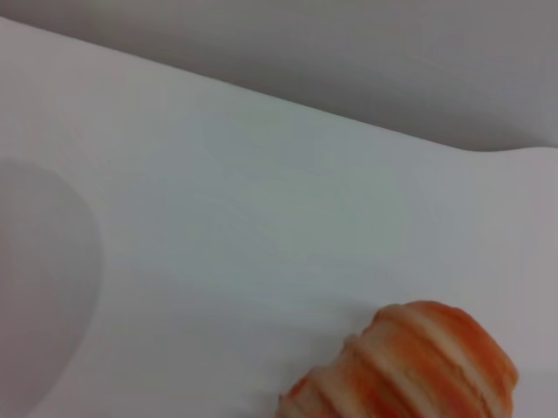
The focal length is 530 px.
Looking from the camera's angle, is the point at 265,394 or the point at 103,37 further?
the point at 103,37

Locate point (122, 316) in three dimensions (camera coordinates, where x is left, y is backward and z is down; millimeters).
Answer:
(67, -221, 44)

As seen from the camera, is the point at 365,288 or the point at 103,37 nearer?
the point at 365,288

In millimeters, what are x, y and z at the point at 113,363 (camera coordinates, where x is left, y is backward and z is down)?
(67, -209, 60)

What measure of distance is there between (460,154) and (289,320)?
0.469ft

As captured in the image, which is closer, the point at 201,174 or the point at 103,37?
the point at 201,174

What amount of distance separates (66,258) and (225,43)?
16.9cm

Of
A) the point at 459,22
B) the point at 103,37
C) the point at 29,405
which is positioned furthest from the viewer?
the point at 103,37

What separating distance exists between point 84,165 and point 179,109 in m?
0.063

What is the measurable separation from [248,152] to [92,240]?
91mm

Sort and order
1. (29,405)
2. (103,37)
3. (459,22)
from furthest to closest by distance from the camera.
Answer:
1. (103,37)
2. (459,22)
3. (29,405)

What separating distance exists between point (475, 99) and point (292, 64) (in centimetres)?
10.9

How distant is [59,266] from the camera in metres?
0.232

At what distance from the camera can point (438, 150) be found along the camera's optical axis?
0.296 metres

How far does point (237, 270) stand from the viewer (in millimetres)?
238

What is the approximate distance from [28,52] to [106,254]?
15.8cm

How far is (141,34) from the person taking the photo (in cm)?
35.0

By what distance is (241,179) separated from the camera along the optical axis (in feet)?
0.888

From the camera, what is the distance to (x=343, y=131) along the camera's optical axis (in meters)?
0.299

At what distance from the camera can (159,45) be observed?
35.1cm

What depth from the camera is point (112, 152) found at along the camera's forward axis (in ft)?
0.901

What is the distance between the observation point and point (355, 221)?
260 millimetres

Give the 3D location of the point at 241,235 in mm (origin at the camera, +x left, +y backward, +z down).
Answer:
(20, -250, 12)
